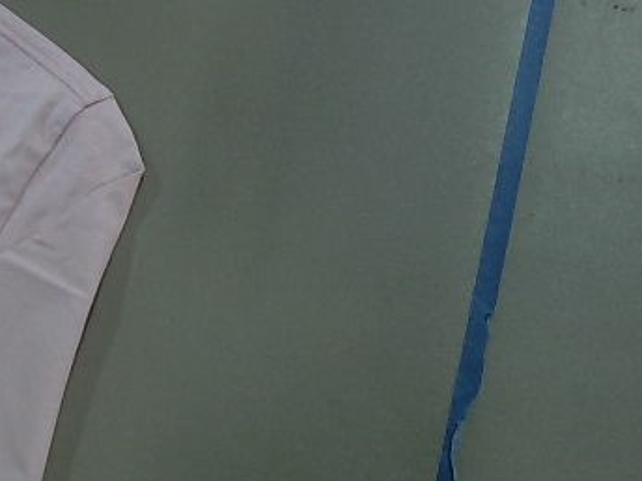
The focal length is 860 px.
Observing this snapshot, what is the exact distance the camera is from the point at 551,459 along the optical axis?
13.19 inches

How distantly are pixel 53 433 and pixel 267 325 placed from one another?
98 millimetres

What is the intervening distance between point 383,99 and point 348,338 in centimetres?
10.6

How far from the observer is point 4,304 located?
37.6 centimetres

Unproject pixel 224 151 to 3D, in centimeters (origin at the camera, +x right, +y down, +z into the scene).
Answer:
(-4.2, -3.9, 38.2)

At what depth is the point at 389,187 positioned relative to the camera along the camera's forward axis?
36.9 centimetres

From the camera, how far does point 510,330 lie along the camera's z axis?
0.349 metres

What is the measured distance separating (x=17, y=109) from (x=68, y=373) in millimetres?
124

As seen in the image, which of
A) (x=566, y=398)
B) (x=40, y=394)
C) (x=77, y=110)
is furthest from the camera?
(x=77, y=110)

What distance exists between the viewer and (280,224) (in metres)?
0.371

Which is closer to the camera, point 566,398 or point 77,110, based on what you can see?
point 566,398

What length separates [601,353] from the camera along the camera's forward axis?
0.342 meters

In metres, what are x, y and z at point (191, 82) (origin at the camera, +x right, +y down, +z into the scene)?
(-0.059, -0.072, 0.392)

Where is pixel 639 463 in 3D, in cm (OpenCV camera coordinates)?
(12.3, 8.6, 33.1)

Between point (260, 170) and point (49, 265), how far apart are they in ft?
0.326

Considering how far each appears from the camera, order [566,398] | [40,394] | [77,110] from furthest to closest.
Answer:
[77,110], [40,394], [566,398]

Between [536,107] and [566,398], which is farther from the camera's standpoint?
[536,107]

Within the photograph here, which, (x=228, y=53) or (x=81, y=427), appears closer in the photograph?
(x=81, y=427)

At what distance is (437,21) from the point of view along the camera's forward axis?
0.385m

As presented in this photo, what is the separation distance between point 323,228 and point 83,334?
0.364 feet

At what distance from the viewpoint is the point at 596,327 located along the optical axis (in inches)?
13.58

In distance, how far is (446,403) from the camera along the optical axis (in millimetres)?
345

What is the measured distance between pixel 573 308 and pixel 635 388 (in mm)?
39
